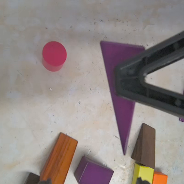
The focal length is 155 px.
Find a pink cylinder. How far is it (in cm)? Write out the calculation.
Location: (54, 56)
Endpoints: (42, 56), (66, 56)
Apparent size = 66 - 42 = 24 px
Actual size ≈ 3.0 cm
Distance from the camera = focal length × actual size / apparent size = 155 × 3.0 / 24 = 19.4 cm
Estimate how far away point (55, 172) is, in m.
0.197
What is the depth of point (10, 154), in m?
0.199
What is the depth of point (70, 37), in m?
0.232
